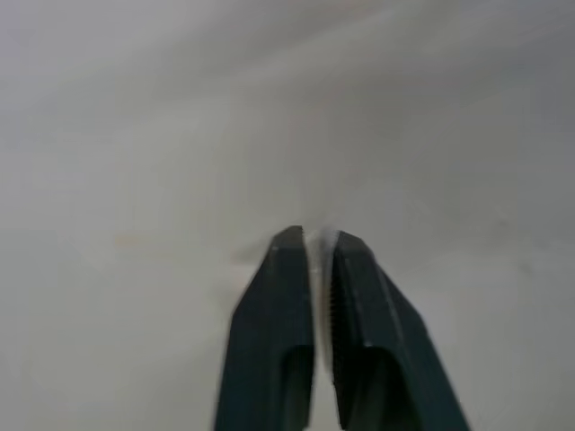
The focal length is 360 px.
Question: What's the camera depth reading for the spot at pixel (238, 337)?
A) 10.7 centimetres B) 6.3 centimetres
Answer: B

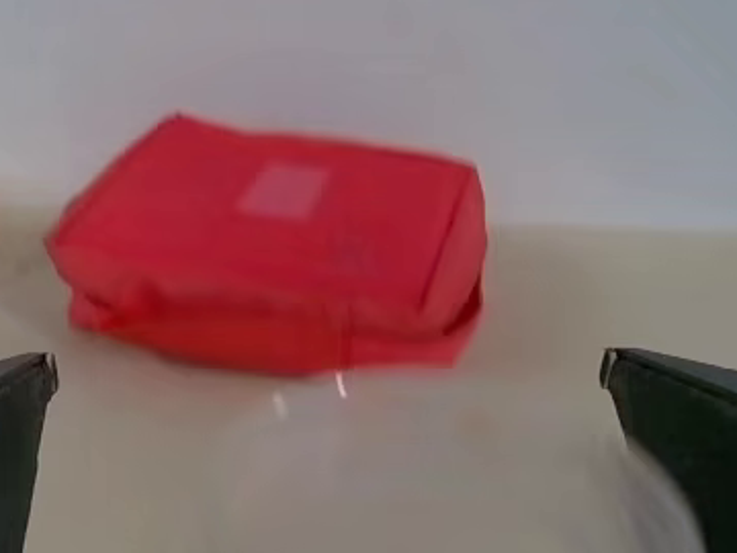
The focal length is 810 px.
Question: What's the camera depth reading for the spot at pixel (713, 433)?
A) 8.5 centimetres B) 4.5 centimetres
Answer: A

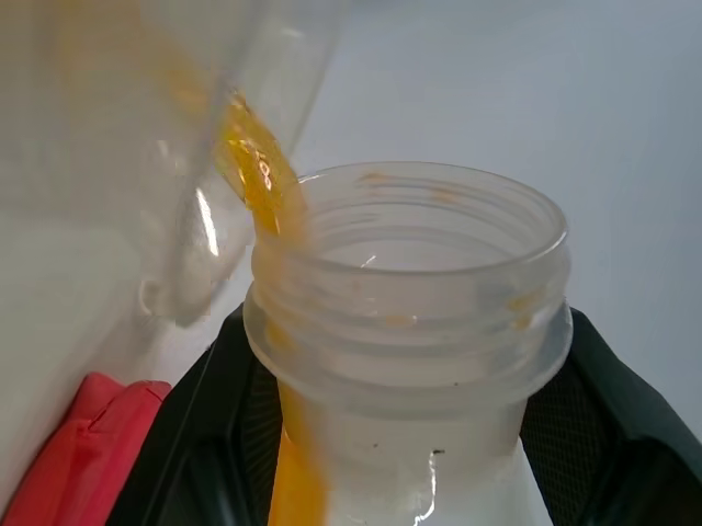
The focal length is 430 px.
Question: What's the camera depth reading for the spot at pixel (234, 409)?
A) 6.1 centimetres B) 3.4 centimetres
Answer: A

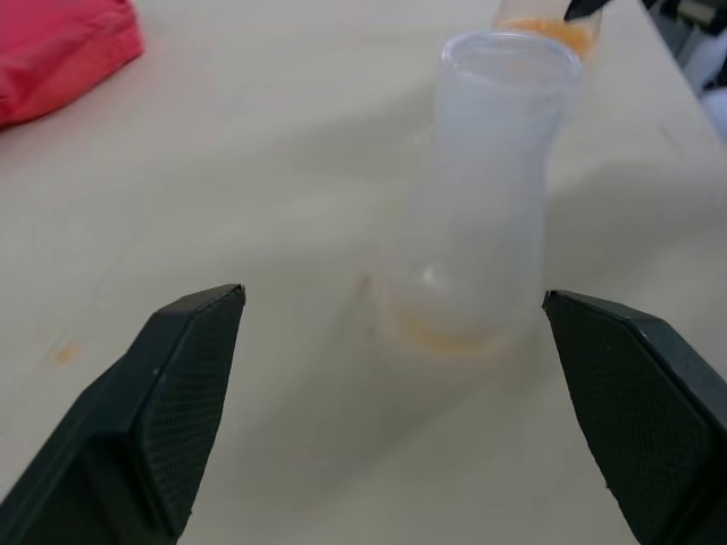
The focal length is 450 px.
Question: What's the camera depth reading for the spot at pixel (159, 500)?
A) 11.3 centimetres B) 3.4 centimetres C) 20.9 centimetres D) 6.2 centimetres
Answer: D

